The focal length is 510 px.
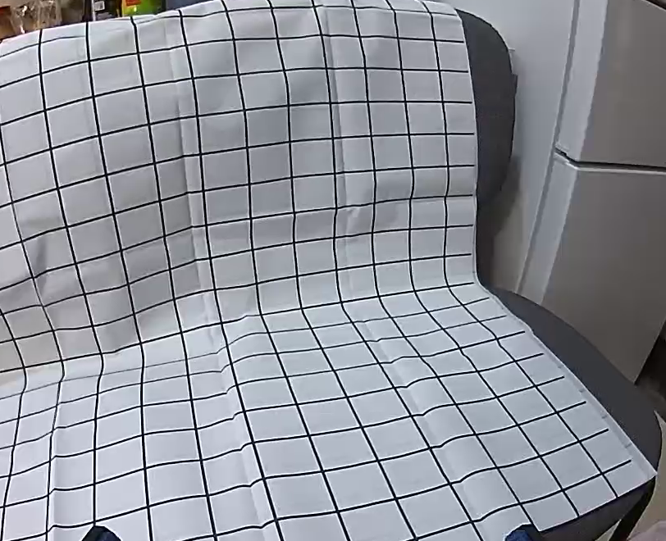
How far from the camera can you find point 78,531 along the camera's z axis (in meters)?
0.30

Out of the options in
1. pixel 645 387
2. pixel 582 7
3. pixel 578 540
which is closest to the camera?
pixel 578 540

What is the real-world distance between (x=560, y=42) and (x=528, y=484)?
21.94 inches

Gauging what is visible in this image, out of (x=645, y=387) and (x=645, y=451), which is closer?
(x=645, y=451)

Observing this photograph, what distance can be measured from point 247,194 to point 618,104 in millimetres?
518

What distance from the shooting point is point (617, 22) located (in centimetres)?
52.4

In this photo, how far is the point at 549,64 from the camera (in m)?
0.61

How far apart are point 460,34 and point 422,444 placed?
1.500 ft

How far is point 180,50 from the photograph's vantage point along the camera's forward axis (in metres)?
0.42

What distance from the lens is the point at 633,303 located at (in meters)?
0.86

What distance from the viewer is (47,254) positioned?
40.9 cm

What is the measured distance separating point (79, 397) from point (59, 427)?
1.61 inches

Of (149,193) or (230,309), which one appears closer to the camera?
(149,193)

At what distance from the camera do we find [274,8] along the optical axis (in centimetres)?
45.4

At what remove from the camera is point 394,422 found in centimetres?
43.0

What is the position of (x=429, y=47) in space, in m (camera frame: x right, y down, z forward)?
(0.108, -0.256, 0.522)

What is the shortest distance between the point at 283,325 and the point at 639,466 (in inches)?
15.65

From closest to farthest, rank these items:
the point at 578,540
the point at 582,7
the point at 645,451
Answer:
the point at 578,540
the point at 645,451
the point at 582,7

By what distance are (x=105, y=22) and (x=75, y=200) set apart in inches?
6.65

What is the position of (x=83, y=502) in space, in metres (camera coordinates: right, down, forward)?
(-0.195, 0.172, 0.323)

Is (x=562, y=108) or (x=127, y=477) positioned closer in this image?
(x=127, y=477)

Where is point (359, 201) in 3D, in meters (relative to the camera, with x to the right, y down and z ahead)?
(0.029, -0.075, 0.536)

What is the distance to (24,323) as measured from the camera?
16.82 inches
